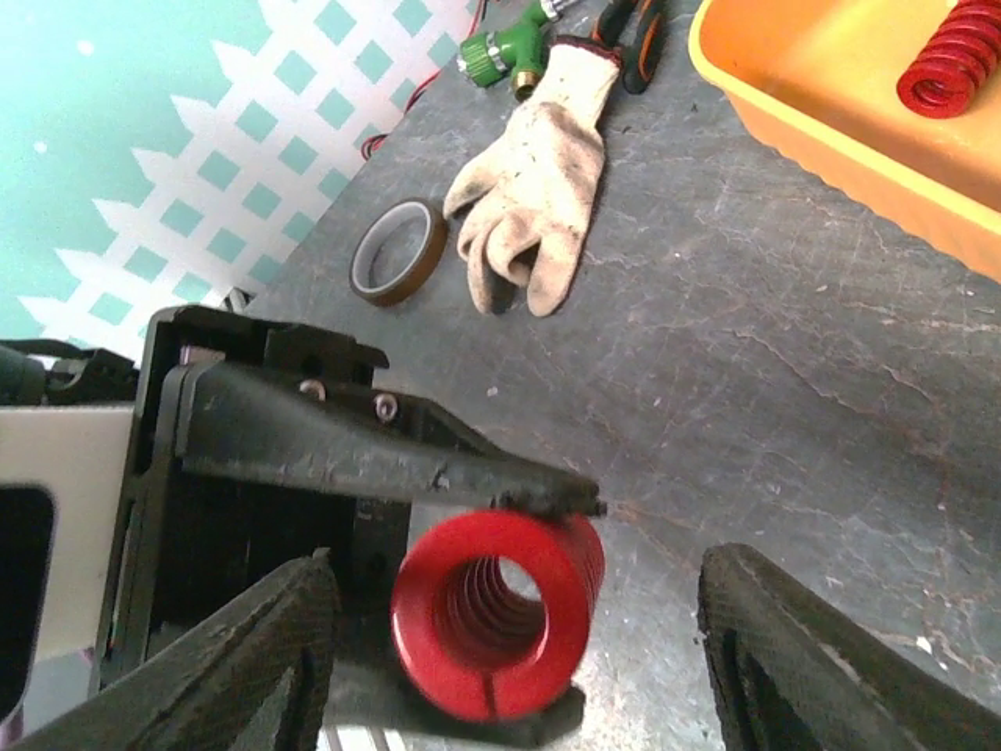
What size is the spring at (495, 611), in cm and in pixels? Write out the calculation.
Actual size ≈ 3.1 cm
Endpoints: (488, 720), (503, 512)
Apparent size = √((503 - 488)² + (720 - 512)²) = 209 px
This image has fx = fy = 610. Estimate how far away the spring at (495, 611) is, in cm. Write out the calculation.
Distance = focal length × actual size / apparent size = 610 × 3.1 / 209 = 9.0 cm
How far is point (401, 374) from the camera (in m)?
0.42
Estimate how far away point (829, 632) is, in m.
0.06
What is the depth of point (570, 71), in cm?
40.1
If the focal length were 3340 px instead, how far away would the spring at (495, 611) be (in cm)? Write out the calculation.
Distance = focal length × actual size / apparent size = 3340 × 3.1 / 209 = 49.5 cm
